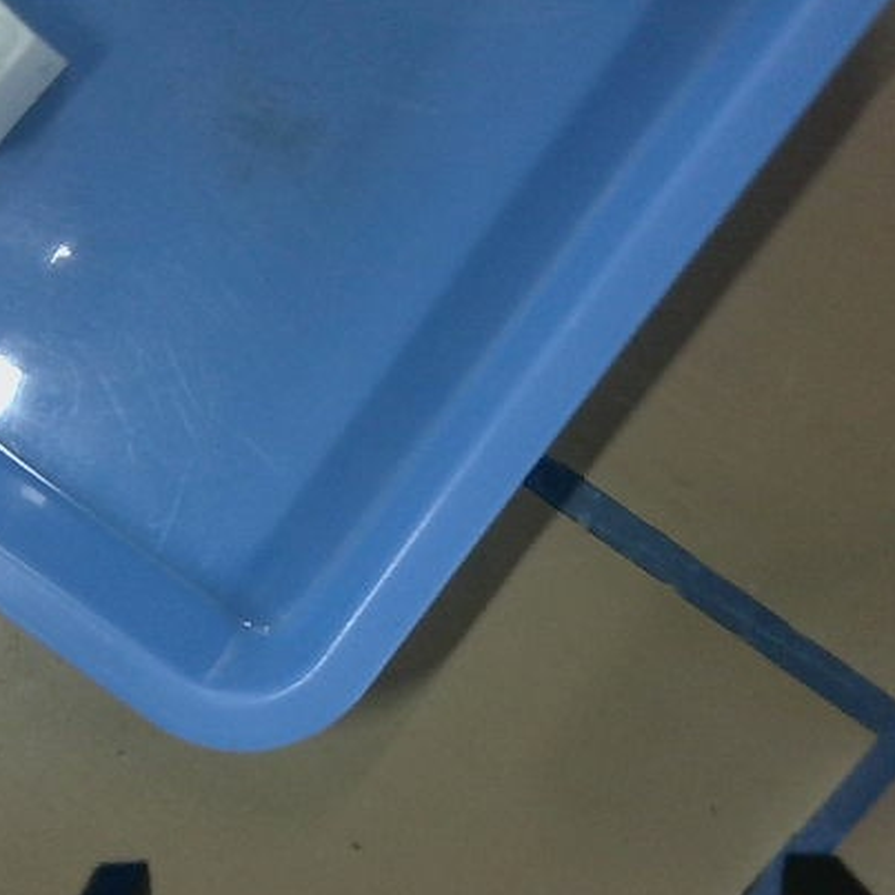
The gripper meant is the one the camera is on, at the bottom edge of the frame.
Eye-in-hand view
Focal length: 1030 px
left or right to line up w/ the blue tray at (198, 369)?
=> left
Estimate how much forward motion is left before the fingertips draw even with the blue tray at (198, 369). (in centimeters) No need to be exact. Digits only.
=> 12
